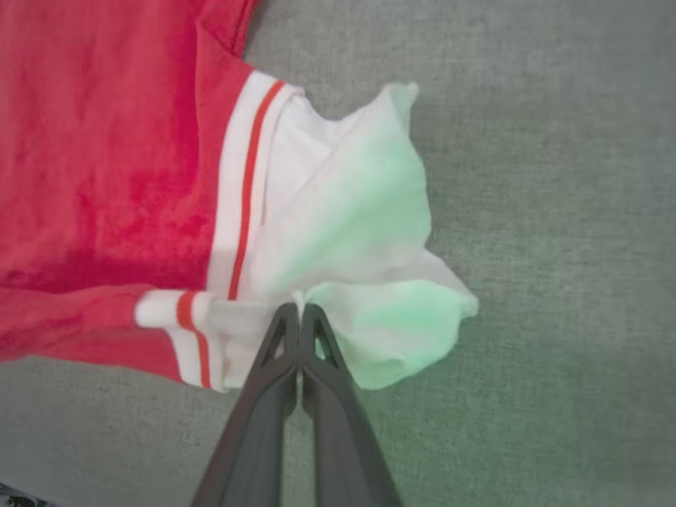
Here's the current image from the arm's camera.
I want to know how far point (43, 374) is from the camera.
16.1 cm
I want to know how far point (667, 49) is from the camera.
12.1 cm
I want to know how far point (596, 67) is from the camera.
12.3 cm
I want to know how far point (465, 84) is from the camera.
12.7 cm
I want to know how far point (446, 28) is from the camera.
13.1 cm
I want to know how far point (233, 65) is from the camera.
12.8 cm
